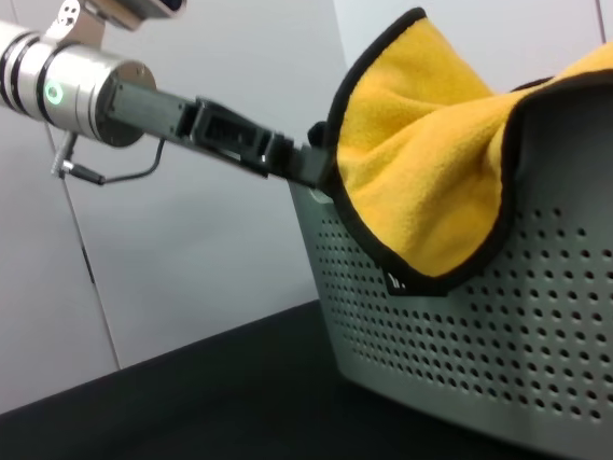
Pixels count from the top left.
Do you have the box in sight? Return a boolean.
True
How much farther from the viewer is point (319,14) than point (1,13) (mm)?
180
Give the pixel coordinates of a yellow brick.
Yellow brick not found
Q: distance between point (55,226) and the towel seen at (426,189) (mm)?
498
